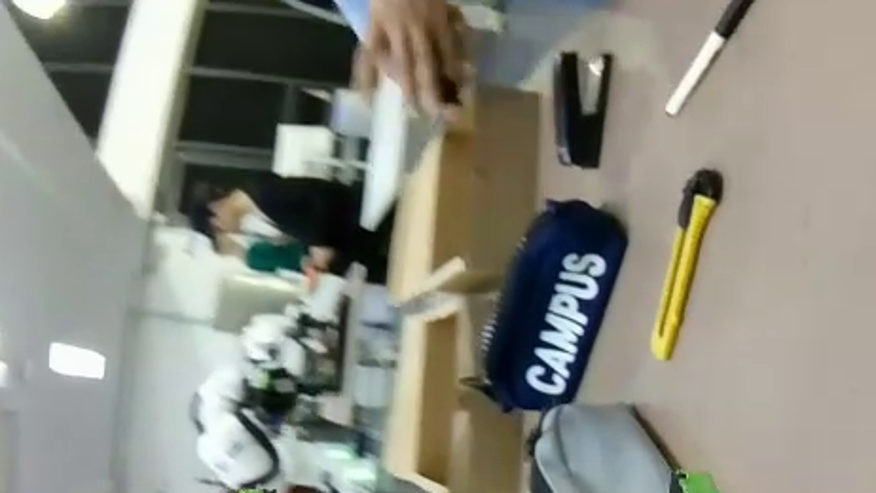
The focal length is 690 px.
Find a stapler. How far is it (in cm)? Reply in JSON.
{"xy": [577, 116], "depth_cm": 64.8}
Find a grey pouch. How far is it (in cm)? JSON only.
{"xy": [598, 476], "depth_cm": 48.6}
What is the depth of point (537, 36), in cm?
80.6
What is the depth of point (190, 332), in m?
6.09
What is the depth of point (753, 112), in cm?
42.2
